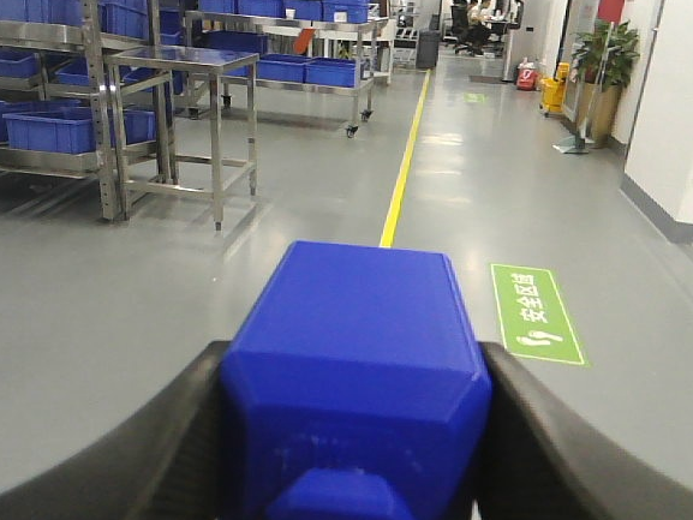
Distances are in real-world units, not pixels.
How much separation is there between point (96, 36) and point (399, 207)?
1.71 metres

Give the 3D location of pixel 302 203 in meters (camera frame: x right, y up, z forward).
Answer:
(-0.245, 0.314, 3.315)

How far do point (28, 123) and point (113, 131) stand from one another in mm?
355

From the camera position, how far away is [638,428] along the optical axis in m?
1.73

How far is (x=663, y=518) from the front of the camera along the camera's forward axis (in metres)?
0.06

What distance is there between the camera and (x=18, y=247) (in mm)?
2592

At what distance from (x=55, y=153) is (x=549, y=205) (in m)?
2.65

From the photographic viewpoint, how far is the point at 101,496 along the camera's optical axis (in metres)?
0.07

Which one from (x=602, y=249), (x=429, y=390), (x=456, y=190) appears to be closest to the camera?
(x=429, y=390)

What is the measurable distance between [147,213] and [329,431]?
313.4cm

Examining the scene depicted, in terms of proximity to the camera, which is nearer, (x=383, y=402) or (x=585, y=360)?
(x=383, y=402)

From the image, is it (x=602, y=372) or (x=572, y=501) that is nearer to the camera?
(x=572, y=501)

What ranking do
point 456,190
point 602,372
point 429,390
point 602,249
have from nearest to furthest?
point 429,390 → point 602,372 → point 602,249 → point 456,190

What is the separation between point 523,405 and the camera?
92 mm

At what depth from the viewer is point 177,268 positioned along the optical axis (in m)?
2.49

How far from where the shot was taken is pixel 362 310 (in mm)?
119

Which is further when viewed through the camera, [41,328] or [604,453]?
[41,328]

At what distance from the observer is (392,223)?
310.2 centimetres

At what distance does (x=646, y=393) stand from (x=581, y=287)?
725 mm

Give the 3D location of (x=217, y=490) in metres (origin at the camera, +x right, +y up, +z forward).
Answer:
(-0.022, -0.040, 0.105)

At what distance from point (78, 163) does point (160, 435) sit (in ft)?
9.47

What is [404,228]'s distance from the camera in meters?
3.05

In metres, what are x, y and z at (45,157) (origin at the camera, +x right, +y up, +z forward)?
(-1.354, 0.461, 2.719)
